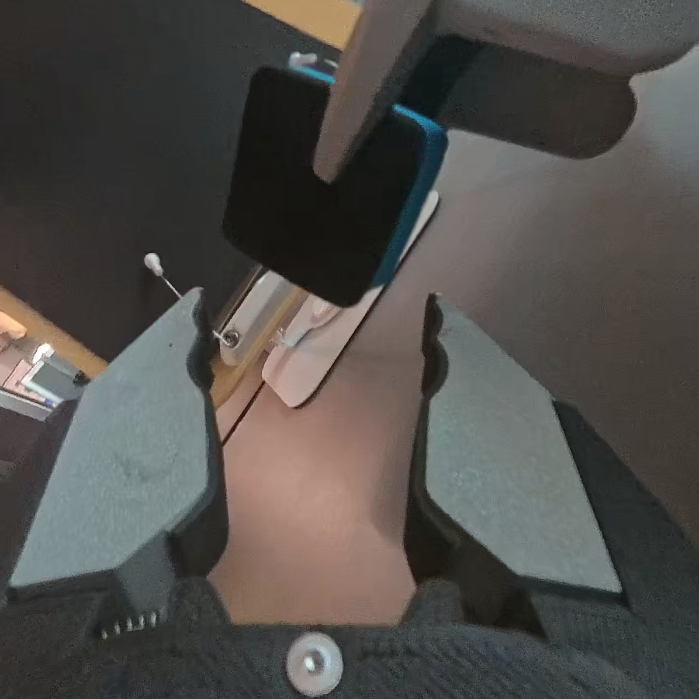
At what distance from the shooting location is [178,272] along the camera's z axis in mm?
323

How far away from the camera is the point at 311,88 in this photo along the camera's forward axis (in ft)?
0.366

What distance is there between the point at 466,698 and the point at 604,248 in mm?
216

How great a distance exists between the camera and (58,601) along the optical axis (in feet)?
0.191

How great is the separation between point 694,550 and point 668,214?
18.0cm

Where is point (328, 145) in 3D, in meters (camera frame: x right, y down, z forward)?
(-0.006, -0.047, 0.106)

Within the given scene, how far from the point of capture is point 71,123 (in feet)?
1.168

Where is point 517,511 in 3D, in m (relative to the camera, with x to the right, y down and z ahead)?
(0.024, 0.024, 0.073)

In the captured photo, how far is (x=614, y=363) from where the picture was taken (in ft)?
0.606

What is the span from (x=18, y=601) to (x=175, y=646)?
2.4cm

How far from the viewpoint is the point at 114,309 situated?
322 mm

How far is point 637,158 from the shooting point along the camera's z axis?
0.783 feet

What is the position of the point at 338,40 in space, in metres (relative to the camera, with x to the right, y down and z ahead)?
(-0.011, -0.236, 0.348)

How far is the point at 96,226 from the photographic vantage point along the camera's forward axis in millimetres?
334

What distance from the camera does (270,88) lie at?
0.378 ft
